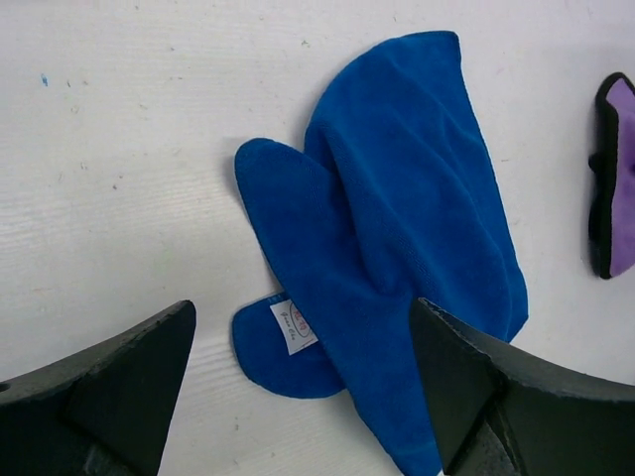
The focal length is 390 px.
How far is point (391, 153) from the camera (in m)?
0.279
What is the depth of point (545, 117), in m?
0.379
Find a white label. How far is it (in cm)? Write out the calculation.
Pixel: (299, 334)
Opposite edges: (284, 301), (304, 348)
Size in pixels = sqrt((304 - 284)^2 + (348 - 301)^2) = 51 px
True size: about 3.2 cm
Distance from the camera = focal length * true size / size in pixels = 390 * 3.2 / 51 = 24.5 cm
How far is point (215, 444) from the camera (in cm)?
23.1
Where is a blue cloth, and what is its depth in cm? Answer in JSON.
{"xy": [378, 218], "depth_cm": 24.3}
